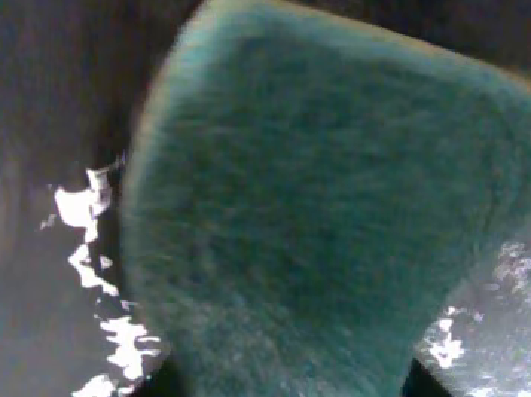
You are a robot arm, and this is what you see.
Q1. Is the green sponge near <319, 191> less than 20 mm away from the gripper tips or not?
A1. No.

